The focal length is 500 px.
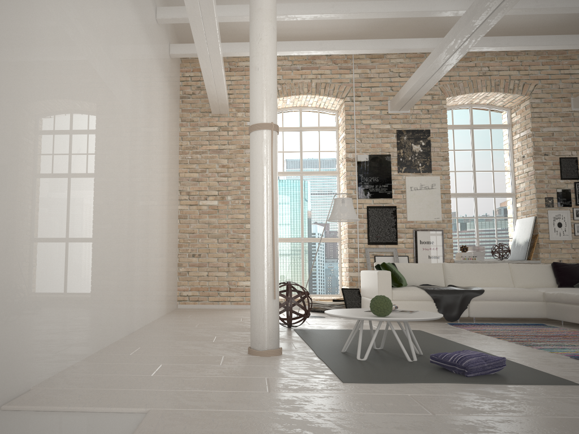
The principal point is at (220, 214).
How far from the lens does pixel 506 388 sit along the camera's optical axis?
9.73 feet

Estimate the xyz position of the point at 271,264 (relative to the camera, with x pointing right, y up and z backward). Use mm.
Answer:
(417, -407, -4115)

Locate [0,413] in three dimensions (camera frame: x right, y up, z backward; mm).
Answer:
(-1087, -987, -2501)

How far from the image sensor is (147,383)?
3.06 meters

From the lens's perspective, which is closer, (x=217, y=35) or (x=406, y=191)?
(x=217, y=35)

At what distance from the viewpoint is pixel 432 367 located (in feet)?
11.5

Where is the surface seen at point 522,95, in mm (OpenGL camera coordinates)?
(5330, 2104, -8892)

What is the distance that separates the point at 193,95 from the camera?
9255mm

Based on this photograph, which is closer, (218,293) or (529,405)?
(529,405)

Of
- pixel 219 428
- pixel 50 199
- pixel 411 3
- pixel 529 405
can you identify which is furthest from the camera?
pixel 411 3

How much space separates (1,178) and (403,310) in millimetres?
3303

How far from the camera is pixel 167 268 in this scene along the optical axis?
7.79m

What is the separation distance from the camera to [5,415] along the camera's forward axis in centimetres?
247

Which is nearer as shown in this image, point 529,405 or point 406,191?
point 529,405

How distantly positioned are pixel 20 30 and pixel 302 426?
2.54 metres

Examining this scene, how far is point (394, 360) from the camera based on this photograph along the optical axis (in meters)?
3.79

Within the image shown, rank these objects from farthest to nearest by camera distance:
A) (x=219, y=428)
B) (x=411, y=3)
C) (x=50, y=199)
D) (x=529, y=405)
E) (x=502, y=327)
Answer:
(x=411, y=3) → (x=502, y=327) → (x=50, y=199) → (x=529, y=405) → (x=219, y=428)

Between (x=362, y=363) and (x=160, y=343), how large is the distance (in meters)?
1.87

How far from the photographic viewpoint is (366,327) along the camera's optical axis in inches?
237

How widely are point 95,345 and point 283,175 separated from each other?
20.4 feet

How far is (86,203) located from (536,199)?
803 centimetres

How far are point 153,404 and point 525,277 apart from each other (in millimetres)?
6621

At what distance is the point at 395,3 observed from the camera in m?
6.72
